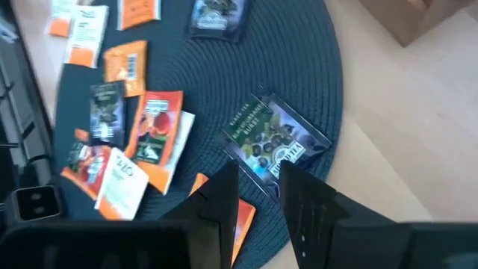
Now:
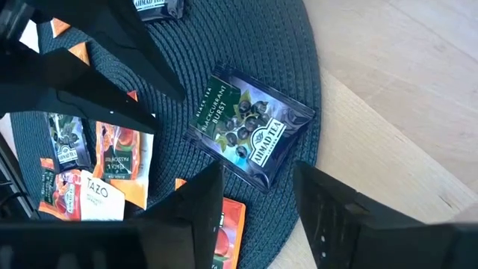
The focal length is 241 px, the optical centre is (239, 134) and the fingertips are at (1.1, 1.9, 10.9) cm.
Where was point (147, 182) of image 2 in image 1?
[173, 171]
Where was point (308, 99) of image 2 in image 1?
[328, 132]
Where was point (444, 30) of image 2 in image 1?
[448, 102]
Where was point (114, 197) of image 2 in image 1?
[138, 177]
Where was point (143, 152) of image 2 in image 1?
[175, 144]
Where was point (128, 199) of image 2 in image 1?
[150, 182]
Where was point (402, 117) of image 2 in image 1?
[401, 163]
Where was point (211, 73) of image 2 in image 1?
[251, 92]
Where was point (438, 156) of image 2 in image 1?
[423, 200]
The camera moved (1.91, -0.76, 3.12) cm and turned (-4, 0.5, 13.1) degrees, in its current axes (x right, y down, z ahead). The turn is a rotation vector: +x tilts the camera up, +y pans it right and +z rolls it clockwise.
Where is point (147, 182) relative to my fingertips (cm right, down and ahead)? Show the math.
Same point in image 1: (173, 171)
Lens distortion: small
With the camera's turn undone = (173, 171) rotated by (4, -0.5, -13.1) degrees = (180, 168)
Disparity in x = 180 - 147 = 33 px
Pixels from centre = 180 - 239 = -59 px
Depth = (focal length * move right - pixels from centre * move ahead) / disparity = (241 * 1.91 - (-59) * 3.12) / 33 = (460.31 - (-184.08)) / 33 = 644.39 / 33 = 19.5 cm
Right of the camera = (x - centre x) * depth / focal length = (147 - 239) * 19.5 / 241 = -7.4 cm
Down from the camera = (y - centre y) * depth / focal length = (182 - 134) * 19.5 / 241 = 3.9 cm
From the fingertips = (right, down, depth) - fingertips = (-7.4, 3.9, 19.5) - (1.1, 1.9, 10.9) = (-8.5, 2.0, 8.6) cm
Between the fingers? no
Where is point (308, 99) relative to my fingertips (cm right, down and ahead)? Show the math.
Same point in image 1: (328, 132)
Lens distortion: small
With the camera's turn undone = (328, 132) rotated by (4, -0.5, -13.1) degrees = (321, 95)
Disparity in x = 321 - 308 = 13 px
Pixels from centre = 321 - 239 = 82 px
Depth = (focal length * move right - pixels from centre * move ahead) / disparity = (241 * 1.91 - 82 * 3.12) / 13 = (460.31 - 255.84) / 13 = 204.47 / 13 = 15.7 cm
Right of the camera = (x - centre x) * depth / focal length = (308 - 239) * 15.7 / 241 = 4.5 cm
Down from the camera = (y - centre y) * depth / focal length = (99 - 134) * 15.7 / 241 = -2.3 cm
From the fingertips = (right, down, depth) - fingertips = (4.5, -2.3, 15.7) - (1.1, 1.9, 10.9) = (3.4, -4.2, 4.8) cm
Between the fingers? no
